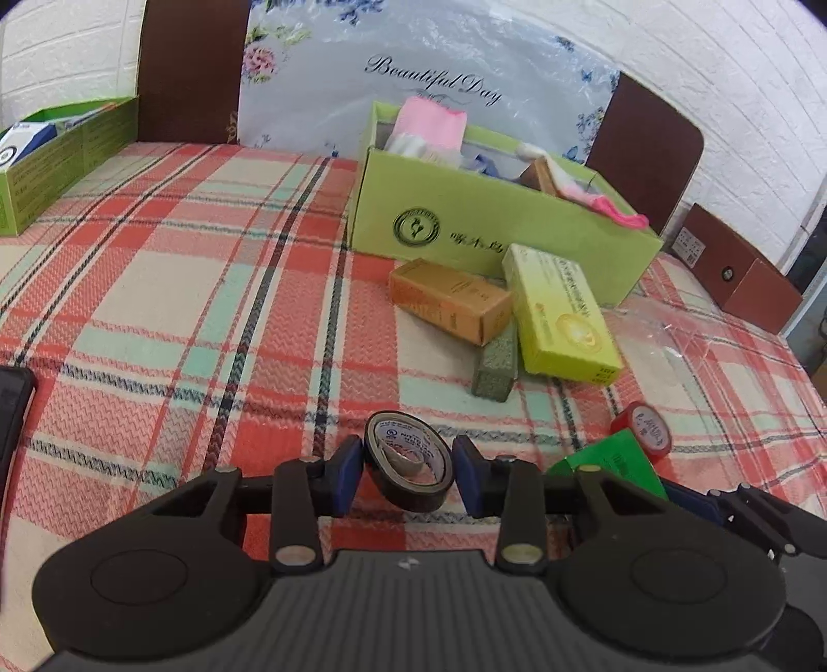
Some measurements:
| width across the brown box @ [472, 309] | 4 cm |
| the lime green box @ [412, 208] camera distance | 27 cm |
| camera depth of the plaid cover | 22 cm |
